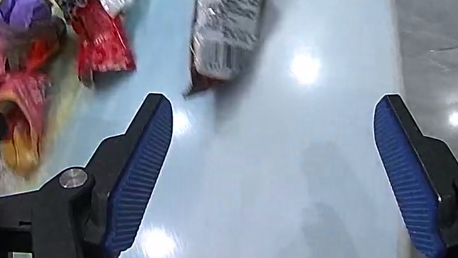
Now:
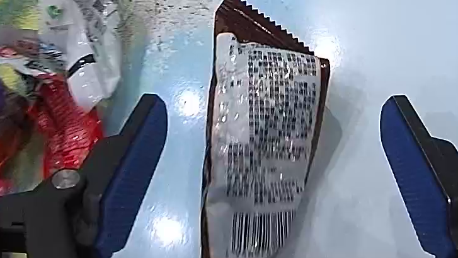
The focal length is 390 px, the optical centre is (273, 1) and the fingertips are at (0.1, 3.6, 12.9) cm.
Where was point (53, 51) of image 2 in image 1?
out of view
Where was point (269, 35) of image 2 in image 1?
out of view
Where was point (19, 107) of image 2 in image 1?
[60, 23]
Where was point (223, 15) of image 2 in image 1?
out of view
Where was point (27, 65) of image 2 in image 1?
out of view
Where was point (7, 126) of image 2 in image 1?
[51, 33]
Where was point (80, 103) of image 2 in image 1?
[107, 12]
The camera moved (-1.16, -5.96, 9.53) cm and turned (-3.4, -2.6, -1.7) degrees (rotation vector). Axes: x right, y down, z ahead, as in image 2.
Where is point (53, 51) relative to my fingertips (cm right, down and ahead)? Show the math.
In image 1: out of view, so can't triangulate
Depth ≈ 18.7 cm
Right of the camera ≈ -12.0 cm
Down from the camera ≈ 2.7 cm
From the fingertips = (right, down, depth) − fingertips = (-12.0, 2.7, 18.7) − (0.1, 3.6, 12.9) = (-12.1, -0.9, 5.8) cm
Would the fingertips close on that exact spot? no
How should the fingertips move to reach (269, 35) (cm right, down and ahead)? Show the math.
In image 1: out of view, so can't triangulate
Depth ≈ 15.8 cm
Right of the camera = (x − centre x) × depth / focal length = (269 − 273) × 15.8 / 390 = -0.2 cm
Down from the camera = (y − centre y) × depth / focal length = (35 − 1) × 15.8 / 390 = 1.4 cm
From the fingertips = (right, down, depth) − fingertips = (-0.2, 1.4, 15.8) − (0.1, 3.6, 12.9) = (-0.3, -2.2, 2.9) cm
Would the fingertips close on that exact spot? no
